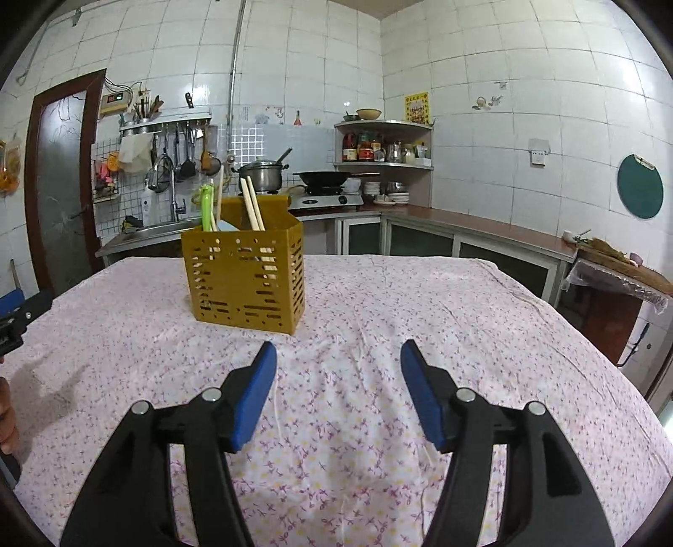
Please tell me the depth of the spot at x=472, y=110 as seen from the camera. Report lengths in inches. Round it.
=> Estimated at 52 in.
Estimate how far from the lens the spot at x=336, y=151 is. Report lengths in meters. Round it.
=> Maybe 1.87 m.
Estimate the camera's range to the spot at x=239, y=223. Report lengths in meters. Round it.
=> Depth: 0.36 m.
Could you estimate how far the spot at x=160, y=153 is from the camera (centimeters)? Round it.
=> I'd say 115 cm.
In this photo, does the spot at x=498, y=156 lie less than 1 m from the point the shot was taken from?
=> No
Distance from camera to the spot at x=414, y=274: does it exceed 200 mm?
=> Yes
